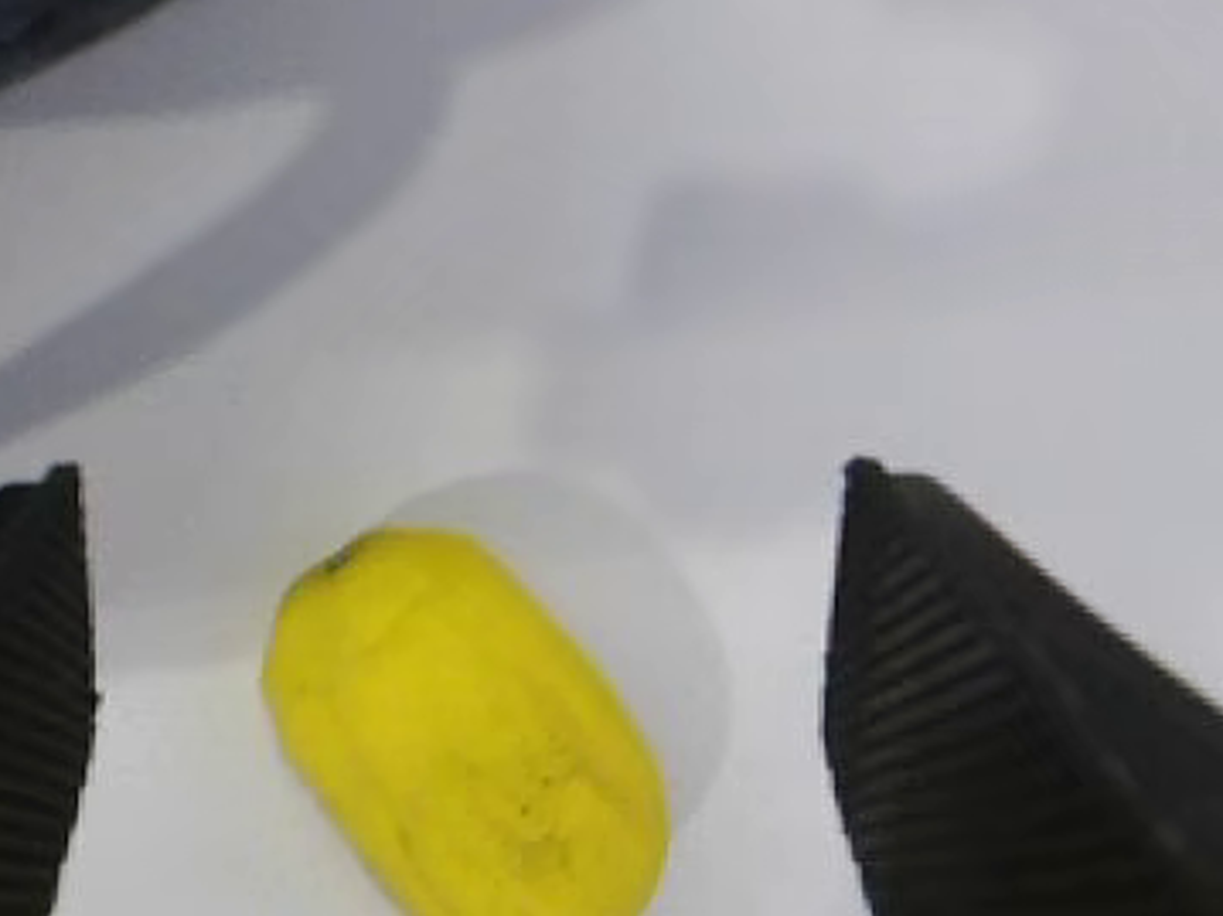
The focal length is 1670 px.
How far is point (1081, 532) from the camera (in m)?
0.313
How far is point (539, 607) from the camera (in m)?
0.235
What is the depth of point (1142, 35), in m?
0.339
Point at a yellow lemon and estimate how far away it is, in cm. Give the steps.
Position in the image: (454, 730)
Edges: (353, 839), (590, 661)
Size in the image = √((590 − 353)² + (839 − 661)²) = 296 px
Actual size ≈ 4.0 cm
Distance = focal length × actual size / size in the image = 1670 × 4.0 / 296 = 22.6 cm
